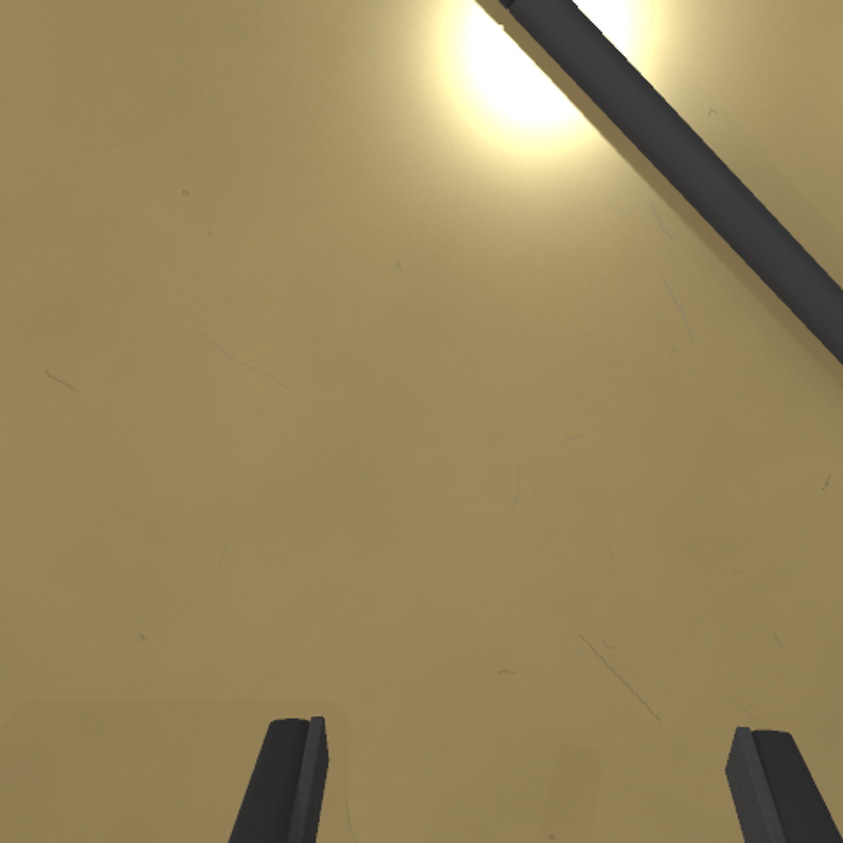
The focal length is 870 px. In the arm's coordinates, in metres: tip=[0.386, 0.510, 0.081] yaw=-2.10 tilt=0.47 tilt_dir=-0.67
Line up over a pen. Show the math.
Pen: at (720, 199)
Going straight down, the gripper lands at: (483, 601)
Error right in the picture ≈ 0.049 m
Error up in the picture ≈ 0.094 m
Picture right, in the arm's axes = (cos(yaw), sin(yaw)) = (cos(-2.10), sin(-2.10)) = (-0.505, -0.863)
Picture up, in the arm's axes = (-sin(yaw), cos(yaw)) = (0.863, -0.505)
Move = error right × picture right + error up × picture up = 0.049 × (-0.505, -0.863) + 0.094 × (0.863, -0.505) = (0.056, -0.090) m
Goal = tip + move = (0.386, 0.510) + (0.056, -0.090) = (0.442, 0.420) m
Length of the move = √(0.056² + (-0.090)²) = 0.106 m
Lined up already (within 0.02 m)? 0.106 ≥ 0.02, so no
